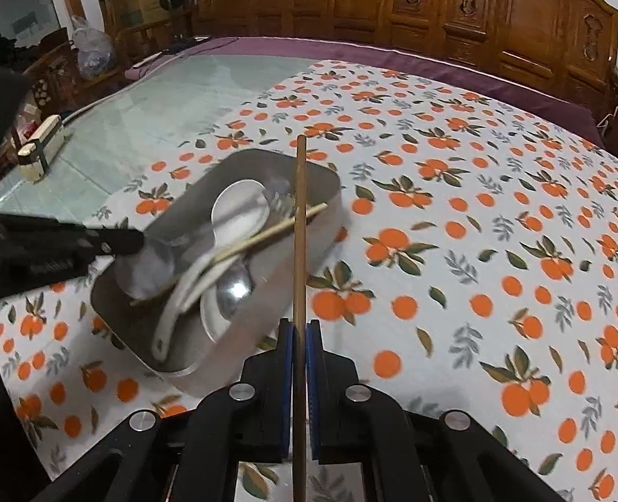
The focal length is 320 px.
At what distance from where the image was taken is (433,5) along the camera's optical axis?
2.843ft

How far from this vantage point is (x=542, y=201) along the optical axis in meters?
0.30

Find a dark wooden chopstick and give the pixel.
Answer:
[299,233]

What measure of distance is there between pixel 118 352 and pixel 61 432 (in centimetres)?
9.7

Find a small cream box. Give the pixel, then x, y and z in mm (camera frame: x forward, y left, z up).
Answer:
[41,151], at (445, 532, 201)

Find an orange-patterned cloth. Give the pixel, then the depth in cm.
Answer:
(507,239), 27.2 cm

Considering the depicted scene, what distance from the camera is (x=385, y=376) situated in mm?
205

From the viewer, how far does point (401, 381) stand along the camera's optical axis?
0.20 m

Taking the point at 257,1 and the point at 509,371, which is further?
the point at 257,1

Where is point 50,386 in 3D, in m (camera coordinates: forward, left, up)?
(0.199, 0.235, -0.125)

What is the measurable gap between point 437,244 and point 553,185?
0.734ft

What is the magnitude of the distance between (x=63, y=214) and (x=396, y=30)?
1.26 meters

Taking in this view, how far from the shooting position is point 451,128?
406 mm

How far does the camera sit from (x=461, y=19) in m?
0.84

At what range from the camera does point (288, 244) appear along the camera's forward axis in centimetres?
28.4

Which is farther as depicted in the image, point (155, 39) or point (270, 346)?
point (155, 39)

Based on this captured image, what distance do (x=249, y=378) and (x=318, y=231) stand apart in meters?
0.16

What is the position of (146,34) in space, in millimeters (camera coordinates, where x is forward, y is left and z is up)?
(1292, 890, 1203)

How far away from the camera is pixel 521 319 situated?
21.8cm

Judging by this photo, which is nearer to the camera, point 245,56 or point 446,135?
point 446,135
